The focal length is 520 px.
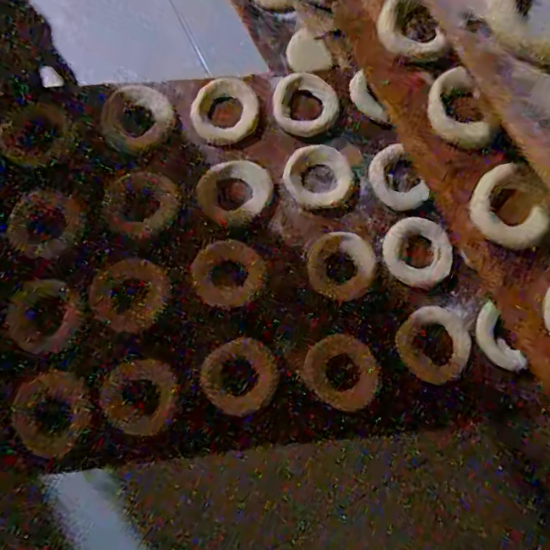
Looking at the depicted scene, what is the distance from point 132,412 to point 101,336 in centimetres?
8.7

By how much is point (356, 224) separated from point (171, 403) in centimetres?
28.2

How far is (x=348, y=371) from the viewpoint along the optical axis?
0.557 m

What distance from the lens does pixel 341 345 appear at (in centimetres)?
56.8

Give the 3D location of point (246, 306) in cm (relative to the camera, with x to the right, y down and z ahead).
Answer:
(-3.2, 3.5, 57.8)

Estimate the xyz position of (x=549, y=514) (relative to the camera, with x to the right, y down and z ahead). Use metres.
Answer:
(0.248, 0.217, 0.468)

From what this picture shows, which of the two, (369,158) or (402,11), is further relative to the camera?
(369,158)

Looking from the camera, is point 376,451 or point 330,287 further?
point 330,287

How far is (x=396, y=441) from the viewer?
20.55 inches

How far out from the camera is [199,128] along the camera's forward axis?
0.606 metres

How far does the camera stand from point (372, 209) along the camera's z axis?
0.602 m

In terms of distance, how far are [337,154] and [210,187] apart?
0.155 metres

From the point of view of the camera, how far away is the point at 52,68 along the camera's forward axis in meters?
0.560

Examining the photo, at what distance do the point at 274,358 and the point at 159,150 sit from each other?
269mm

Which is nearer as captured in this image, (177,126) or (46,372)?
(46,372)

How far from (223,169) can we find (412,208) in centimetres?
22.4

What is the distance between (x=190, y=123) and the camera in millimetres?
605

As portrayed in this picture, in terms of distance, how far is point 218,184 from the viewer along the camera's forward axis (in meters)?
0.598

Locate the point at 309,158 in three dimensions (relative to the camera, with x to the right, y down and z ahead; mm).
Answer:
(41, -138, 611)

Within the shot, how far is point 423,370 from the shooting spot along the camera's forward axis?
558 millimetres

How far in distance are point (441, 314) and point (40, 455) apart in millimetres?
420
